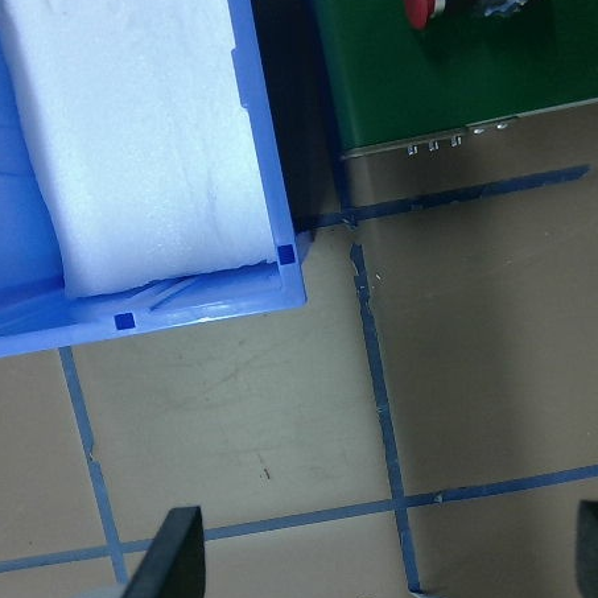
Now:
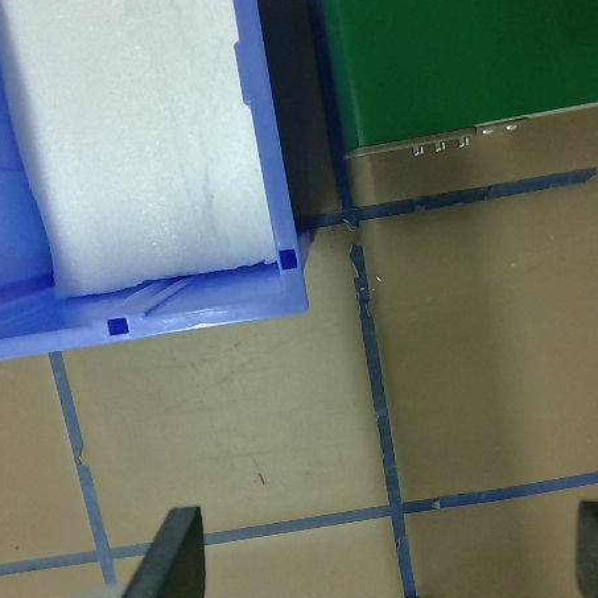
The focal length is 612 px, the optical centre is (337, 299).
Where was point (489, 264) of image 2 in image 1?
[485, 261]
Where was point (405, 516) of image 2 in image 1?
[408, 510]
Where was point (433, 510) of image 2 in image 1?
[436, 503]
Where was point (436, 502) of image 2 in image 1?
[438, 495]
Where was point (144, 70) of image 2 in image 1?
[148, 78]
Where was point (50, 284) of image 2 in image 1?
[61, 285]
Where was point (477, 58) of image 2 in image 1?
[467, 60]
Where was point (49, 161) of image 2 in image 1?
[58, 167]
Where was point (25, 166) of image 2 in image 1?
[36, 173]
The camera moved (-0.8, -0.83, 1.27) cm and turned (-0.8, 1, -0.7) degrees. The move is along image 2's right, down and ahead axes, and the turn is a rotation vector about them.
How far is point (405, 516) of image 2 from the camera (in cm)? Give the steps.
In image 1: (408, 510)
Lens distortion: small
With the camera's turn undone = (408, 510) rotated by (0.8, -1, 0.7) degrees = (394, 501)
Disparity in y = 501 - 516 = -15 px
Pixels from centre = 501 - 299 = 202 px
Depth = (focal length * move down - pixels from centre * move ahead) / disparity = (612 * (-0.83) - 202 * 1.27) / (-15) = (-507.96 - 256.54) / (-15) = -764.5 / (-15) = 51.0 cm
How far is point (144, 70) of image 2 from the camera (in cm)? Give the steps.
In image 1: (148, 78)
Lens distortion: small
With the camera's turn undone = (148, 78) rotated by (0.8, -1, 0.7) degrees = (138, 65)
Disparity in x = 138 - 144 = -6 px, too small to triangulate
Depth by eye ≈ 40.6 cm
